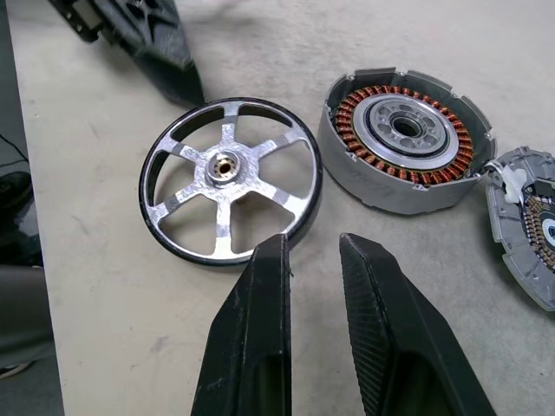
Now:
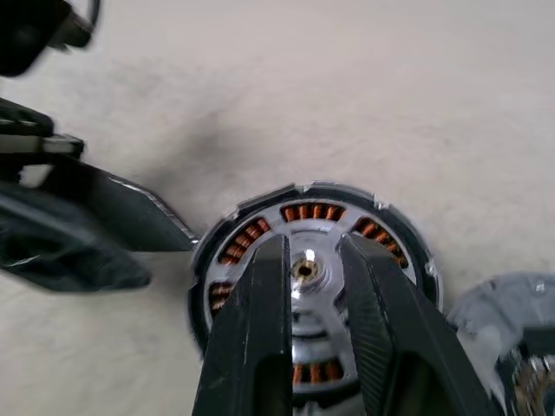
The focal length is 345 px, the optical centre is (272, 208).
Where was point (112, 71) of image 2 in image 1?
out of view
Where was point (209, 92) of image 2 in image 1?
out of view
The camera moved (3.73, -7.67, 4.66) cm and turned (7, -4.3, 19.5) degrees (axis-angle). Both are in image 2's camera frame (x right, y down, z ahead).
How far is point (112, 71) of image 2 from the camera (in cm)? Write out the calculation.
Same point in image 1: out of view, so can't triangulate
Estimated depth ~ 29.7 cm
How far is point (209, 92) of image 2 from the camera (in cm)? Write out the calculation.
Same point in image 1: out of view, so can't triangulate
Estimated depth ~ 26.0 cm
